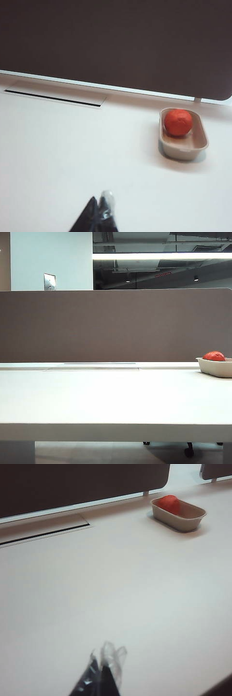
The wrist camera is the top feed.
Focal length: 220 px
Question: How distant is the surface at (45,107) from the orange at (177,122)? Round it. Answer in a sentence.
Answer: The orange at (177,122) and the surface at (45,107) sit about 42 cm from each other.

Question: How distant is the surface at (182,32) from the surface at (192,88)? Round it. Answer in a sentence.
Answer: The surface at (192,88) and the surface at (182,32) sit about 19 cm from each other.

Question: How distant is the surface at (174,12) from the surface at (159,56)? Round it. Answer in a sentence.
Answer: The surface at (159,56) and the surface at (174,12) sit about 13 cm from each other.

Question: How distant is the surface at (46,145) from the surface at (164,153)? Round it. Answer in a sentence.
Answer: The surface at (164,153) and the surface at (46,145) sit about 30 cm from each other.

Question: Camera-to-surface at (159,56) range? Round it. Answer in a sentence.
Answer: The camera is separated from the surface at (159,56) by 70 cm.

